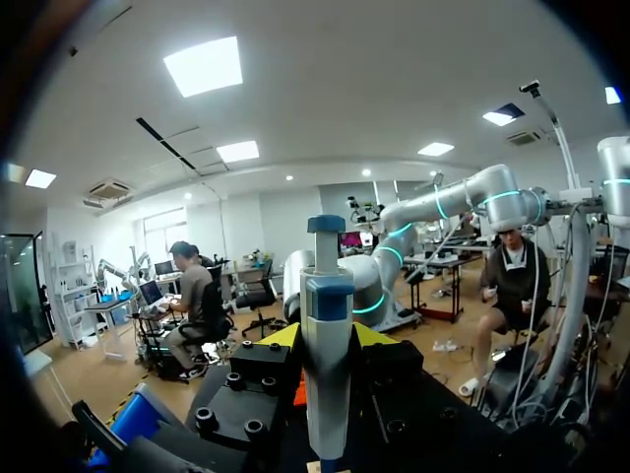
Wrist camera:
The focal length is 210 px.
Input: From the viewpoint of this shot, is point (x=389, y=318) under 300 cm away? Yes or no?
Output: Yes.
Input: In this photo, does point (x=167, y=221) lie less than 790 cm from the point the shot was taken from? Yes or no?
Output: Yes.
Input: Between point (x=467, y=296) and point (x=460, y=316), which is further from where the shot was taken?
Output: Point (x=467, y=296) is the more distant one.
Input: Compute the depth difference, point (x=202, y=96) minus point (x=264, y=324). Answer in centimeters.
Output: Just about -132 cm.
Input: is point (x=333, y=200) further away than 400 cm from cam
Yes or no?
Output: Yes.
